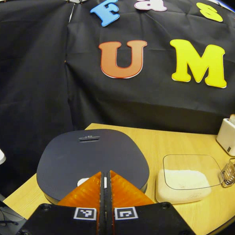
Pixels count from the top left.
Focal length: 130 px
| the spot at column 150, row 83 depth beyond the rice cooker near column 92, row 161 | 44.1 centimeters |
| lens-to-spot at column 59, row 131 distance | 85.1 centimeters |
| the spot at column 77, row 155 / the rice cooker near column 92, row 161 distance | 3.3 centimeters |
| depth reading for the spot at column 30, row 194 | 22.1 centimeters |
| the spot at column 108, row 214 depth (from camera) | 6.1 centimeters |
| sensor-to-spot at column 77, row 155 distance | 20.4 centimeters |
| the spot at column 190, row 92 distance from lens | 56.7 centimeters |
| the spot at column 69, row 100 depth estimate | 83.2 centimeters |
